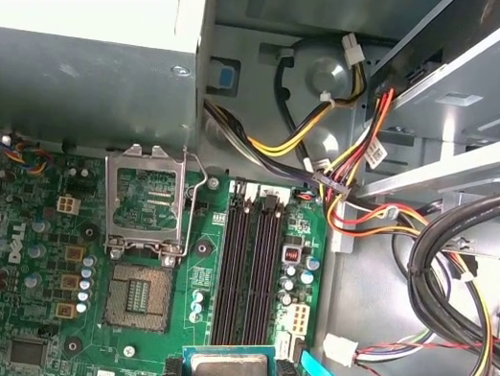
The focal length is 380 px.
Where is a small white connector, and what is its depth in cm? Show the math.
Pixel: (340, 349)
Edge pixels: (323, 344), (354, 355)
Apparent span = sqrt((354 - 323)**2 + (355 - 344)**2) = 33 px
Physical span ~ 2.1 cm
Depth = focal length * physical span / apparent span = 380 * 2.1 / 33 = 24.2 cm
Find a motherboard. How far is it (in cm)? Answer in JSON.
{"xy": [76, 311], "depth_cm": 24.4}
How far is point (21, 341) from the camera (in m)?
0.243
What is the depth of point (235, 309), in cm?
24.3
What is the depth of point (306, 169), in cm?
25.4
